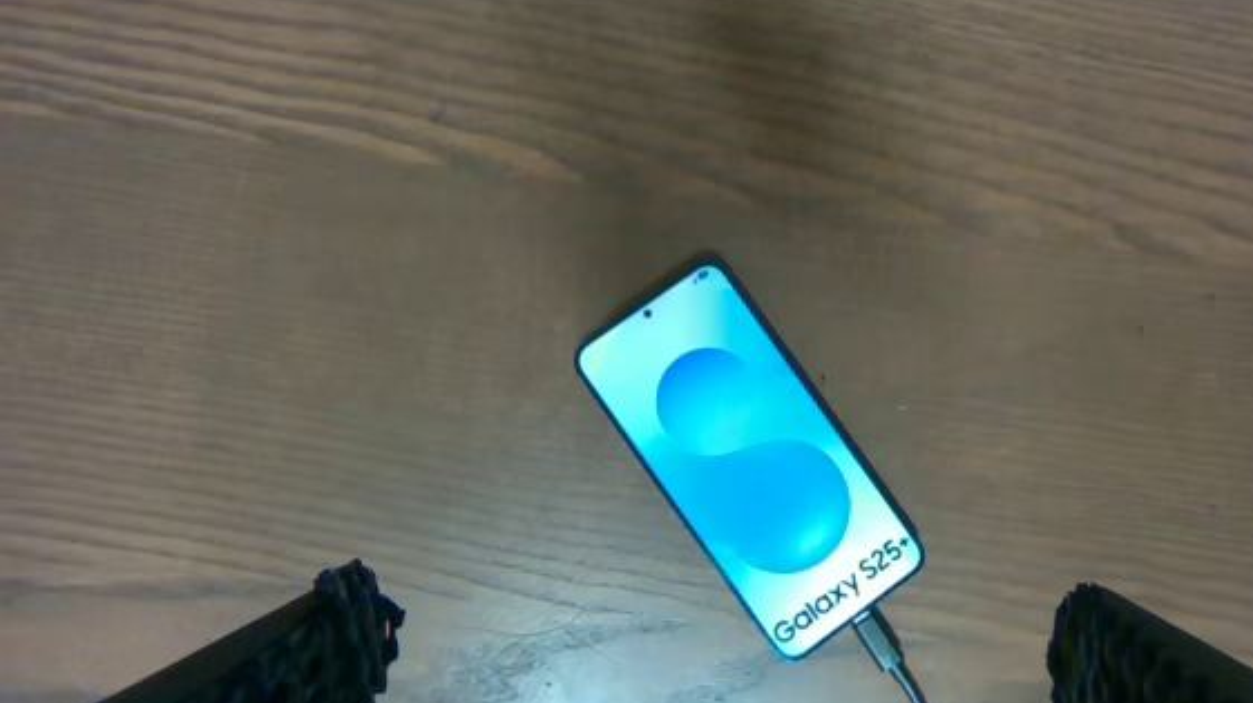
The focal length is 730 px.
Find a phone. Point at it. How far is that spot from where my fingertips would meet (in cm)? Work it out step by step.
Where the fingertips would meet: pixel (713, 628), depth ≈ 9.5 cm
Phone: pixel (742, 445), depth ≈ 29.9 cm
Forward = object depth − fingertip depth = 29.9 − 9.5 = 20.4 cm
Right of the fingertips ≈ 1.0 cm
Down from the fingertips ≈ -0.3 cm
Straight-line distance = √(forward² + right² + down²) = √(20.4² + 1.0² + (-0.3)²) = 20.4 cm
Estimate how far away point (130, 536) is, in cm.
28.8
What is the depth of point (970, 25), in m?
0.33
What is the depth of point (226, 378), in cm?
29.6
